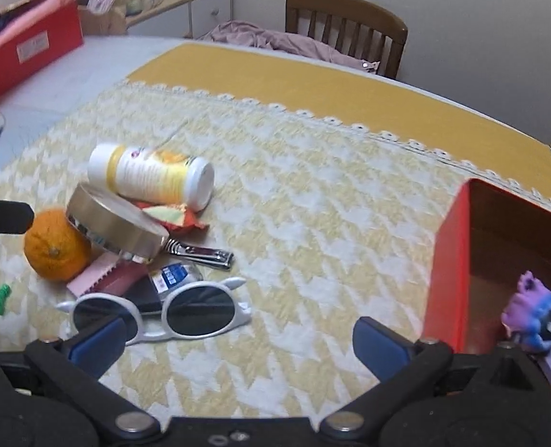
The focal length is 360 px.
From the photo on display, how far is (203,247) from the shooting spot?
10.79 inches

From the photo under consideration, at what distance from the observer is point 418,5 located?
3.054 feet

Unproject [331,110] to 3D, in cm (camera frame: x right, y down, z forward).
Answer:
(7.3, -14.4, 43.6)

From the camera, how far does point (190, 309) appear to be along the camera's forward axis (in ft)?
0.693

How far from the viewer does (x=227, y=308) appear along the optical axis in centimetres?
21.8

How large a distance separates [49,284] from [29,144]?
23.0 centimetres

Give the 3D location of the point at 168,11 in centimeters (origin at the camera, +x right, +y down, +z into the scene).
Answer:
(-26.4, -55.7, 78.1)

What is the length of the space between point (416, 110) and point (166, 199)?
372mm

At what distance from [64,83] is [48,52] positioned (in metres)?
0.152

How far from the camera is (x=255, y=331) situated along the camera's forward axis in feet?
0.749

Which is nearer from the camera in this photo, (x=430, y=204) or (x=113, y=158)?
(x=113, y=158)

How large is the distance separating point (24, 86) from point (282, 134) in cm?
49.7

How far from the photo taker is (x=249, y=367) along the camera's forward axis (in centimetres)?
21.0

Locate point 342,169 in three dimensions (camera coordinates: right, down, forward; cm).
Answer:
(6.8, -5.4, 35.4)

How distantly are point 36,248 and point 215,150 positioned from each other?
0.682ft

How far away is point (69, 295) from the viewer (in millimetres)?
230

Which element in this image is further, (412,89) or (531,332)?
(412,89)

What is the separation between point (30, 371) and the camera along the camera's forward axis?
6.6 centimetres

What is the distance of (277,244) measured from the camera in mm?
282

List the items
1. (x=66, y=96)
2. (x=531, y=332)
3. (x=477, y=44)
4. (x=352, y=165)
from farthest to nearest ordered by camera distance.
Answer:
(x=477, y=44) > (x=66, y=96) > (x=352, y=165) > (x=531, y=332)

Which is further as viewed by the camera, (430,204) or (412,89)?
(412,89)

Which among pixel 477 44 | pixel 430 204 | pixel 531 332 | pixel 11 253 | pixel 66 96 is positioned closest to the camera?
pixel 531 332

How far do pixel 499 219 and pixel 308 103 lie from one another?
27.6 centimetres
